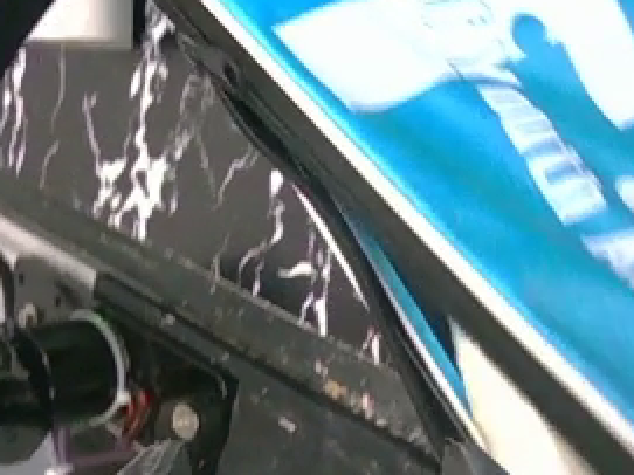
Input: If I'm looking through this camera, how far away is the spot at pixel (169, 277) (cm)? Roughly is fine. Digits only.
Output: 57
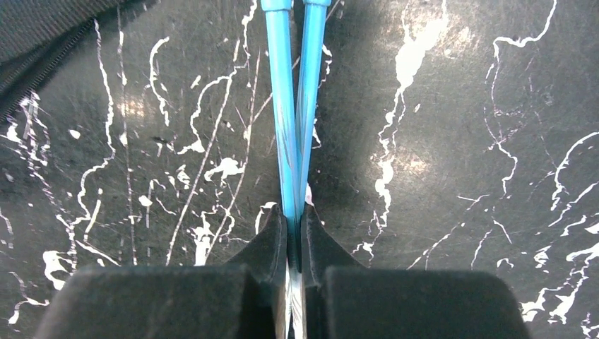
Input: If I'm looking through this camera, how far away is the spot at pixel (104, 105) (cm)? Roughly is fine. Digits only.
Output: 15
